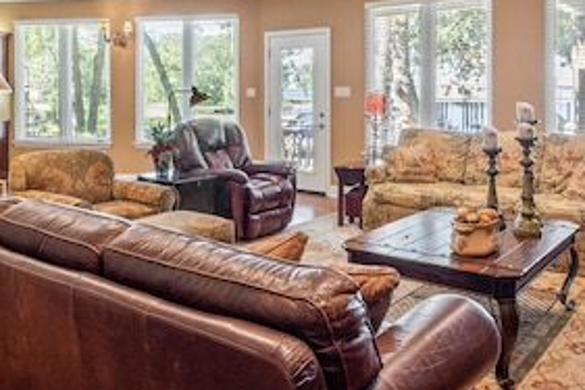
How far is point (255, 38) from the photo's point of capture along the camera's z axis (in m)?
7.84

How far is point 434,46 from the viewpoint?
6495 millimetres

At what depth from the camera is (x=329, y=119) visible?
7448 millimetres

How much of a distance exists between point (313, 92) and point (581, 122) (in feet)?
10.5

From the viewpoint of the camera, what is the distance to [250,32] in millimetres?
7834

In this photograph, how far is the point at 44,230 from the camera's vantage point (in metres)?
1.94

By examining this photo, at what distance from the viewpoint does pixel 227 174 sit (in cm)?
523

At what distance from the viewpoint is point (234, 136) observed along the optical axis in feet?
19.8

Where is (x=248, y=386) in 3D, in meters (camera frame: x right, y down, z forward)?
(-0.09, 0.40, 1.35)

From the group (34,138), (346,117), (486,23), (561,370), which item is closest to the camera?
(561,370)

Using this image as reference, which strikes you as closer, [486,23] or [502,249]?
[502,249]

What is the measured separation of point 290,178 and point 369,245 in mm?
2613

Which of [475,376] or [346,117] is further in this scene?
[346,117]

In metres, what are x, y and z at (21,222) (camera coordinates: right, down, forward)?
(-0.92, 0.08, 2.02)

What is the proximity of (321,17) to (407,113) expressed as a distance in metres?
1.66

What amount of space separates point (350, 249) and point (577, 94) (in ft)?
11.7

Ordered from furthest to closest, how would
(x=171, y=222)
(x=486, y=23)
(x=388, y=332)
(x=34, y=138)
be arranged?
(x=34, y=138)
(x=486, y=23)
(x=171, y=222)
(x=388, y=332)

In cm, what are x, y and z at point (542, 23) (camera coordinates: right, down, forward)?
(245, -169, 565)

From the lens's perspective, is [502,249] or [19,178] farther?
[19,178]

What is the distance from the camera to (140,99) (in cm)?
819

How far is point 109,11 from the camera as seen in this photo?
26.5ft

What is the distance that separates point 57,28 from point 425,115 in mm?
5425

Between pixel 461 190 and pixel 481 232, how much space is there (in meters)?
1.96
